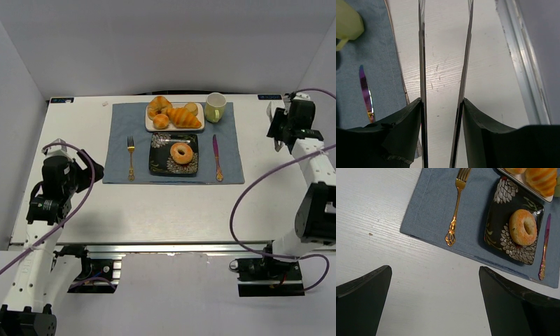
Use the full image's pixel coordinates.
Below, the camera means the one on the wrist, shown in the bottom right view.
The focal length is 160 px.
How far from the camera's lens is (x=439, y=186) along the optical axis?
355 millimetres

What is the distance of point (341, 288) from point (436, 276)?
26.7cm

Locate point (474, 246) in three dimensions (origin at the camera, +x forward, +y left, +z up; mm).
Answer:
(395, -63, 13)

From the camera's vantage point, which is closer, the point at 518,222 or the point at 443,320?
the point at 443,320

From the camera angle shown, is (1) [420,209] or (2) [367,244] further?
(1) [420,209]

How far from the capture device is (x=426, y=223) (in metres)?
0.339

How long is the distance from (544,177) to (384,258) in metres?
0.457

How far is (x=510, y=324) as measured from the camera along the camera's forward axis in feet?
0.285

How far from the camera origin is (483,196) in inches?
16.24

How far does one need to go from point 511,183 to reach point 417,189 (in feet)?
0.845

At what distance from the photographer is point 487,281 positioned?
0.422 ft

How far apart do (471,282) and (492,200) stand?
210 millimetres

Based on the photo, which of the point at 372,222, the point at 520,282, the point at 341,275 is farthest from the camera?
the point at 520,282

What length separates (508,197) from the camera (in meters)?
0.444

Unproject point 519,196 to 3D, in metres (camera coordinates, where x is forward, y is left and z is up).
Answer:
(0.459, -0.199, 0.154)

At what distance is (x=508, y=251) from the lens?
433 millimetres

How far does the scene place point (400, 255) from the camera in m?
0.314
